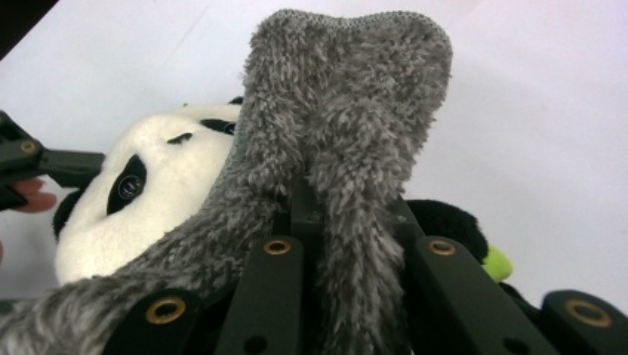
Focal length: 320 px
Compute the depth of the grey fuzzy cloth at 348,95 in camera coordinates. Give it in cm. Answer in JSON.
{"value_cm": 9.1}
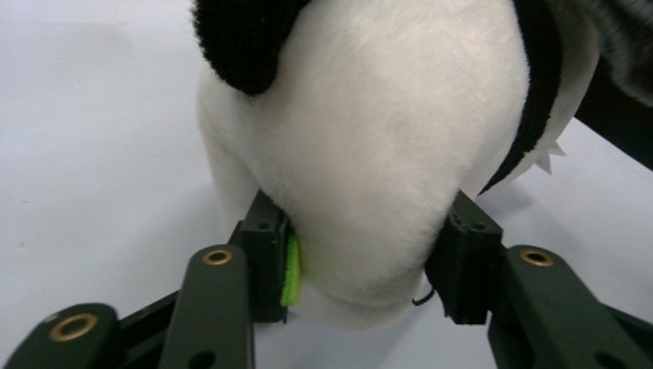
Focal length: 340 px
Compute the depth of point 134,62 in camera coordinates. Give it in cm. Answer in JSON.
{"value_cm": 22.1}
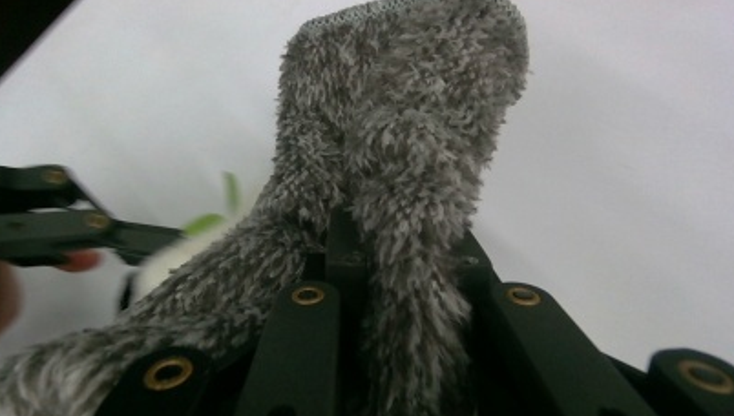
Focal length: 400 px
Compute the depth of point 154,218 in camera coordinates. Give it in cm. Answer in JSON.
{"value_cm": 24.2}
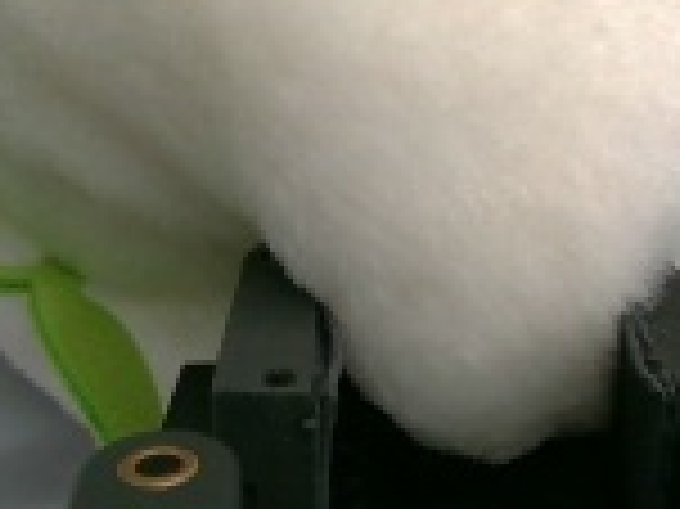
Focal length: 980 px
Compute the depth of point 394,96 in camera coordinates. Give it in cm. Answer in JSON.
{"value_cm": 10.2}
